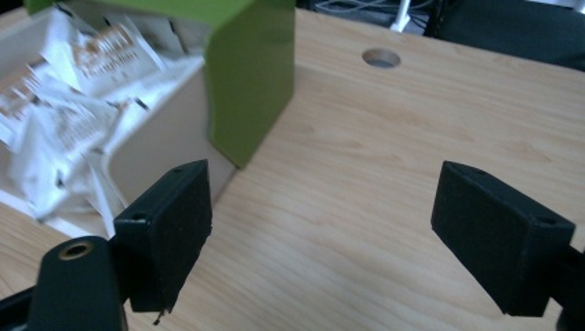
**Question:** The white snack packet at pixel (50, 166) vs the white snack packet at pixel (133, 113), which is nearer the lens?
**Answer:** The white snack packet at pixel (50, 166)

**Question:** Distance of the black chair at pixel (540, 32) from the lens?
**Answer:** 75.9 cm

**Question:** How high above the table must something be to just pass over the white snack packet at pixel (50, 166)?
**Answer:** 10.2 cm

